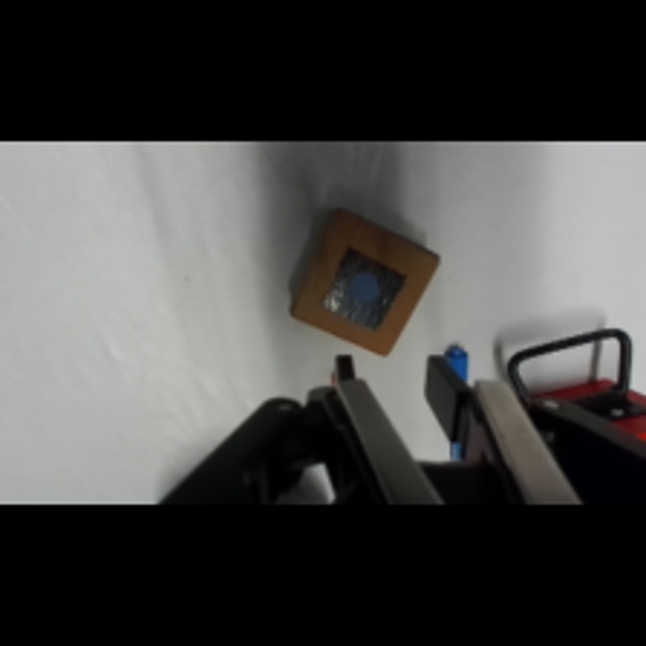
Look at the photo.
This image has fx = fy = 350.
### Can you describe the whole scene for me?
A dark robotic gripper reaches in from the bottom of the view over a white, slightly wrinkled surface. A brown square object with a dark shiny center and a blue spot lies ahead of it, and at the right are a blue item and part of a red object with a black handle.

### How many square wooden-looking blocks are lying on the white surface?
One

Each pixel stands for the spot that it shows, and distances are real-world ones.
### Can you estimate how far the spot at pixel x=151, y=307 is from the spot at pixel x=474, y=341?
approximately 29.7 centimeters

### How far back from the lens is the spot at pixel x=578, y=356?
approximately 33.9 centimeters

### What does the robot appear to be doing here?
Possibly reaching toward an object to pick it up

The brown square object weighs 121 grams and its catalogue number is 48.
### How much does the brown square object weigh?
121 grams

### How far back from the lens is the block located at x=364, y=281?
approximately 27.2 centimeters

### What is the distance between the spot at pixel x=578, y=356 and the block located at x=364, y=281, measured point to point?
approximately 23.5 centimeters

